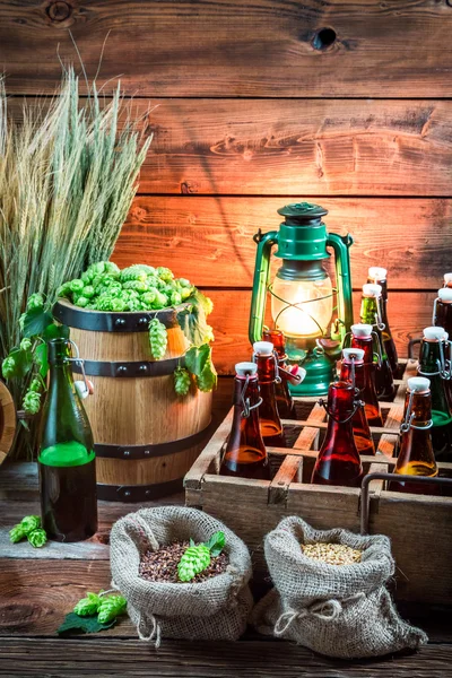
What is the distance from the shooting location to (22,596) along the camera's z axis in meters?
1.32

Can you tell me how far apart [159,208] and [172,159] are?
0.34ft

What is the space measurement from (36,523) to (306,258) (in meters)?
0.67

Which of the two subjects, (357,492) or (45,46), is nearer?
(357,492)

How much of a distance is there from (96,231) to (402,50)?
70 centimetres

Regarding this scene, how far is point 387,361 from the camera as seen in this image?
5.56 ft

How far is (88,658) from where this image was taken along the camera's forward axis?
118 centimetres

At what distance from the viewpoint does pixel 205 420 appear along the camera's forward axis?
1.68m

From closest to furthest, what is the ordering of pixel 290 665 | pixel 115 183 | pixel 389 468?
1. pixel 290 665
2. pixel 389 468
3. pixel 115 183

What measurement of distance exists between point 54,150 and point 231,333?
552 millimetres

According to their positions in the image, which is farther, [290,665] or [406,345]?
[406,345]

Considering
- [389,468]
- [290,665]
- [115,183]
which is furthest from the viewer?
[115,183]

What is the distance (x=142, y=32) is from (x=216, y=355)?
0.69 meters

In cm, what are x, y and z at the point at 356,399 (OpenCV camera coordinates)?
(20, 9, 135)

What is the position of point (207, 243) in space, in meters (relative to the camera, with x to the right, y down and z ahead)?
(-0.04, -0.20, 1.92)

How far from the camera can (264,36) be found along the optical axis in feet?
5.89

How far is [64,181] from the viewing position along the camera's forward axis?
1.67m

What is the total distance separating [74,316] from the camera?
1.56m

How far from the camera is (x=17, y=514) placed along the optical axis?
5.20ft

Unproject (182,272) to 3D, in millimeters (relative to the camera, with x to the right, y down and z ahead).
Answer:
(-93, -142, 1938)

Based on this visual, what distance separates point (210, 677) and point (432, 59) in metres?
1.25

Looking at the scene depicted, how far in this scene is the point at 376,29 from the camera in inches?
70.1

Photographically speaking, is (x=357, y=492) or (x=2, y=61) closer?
(x=357, y=492)
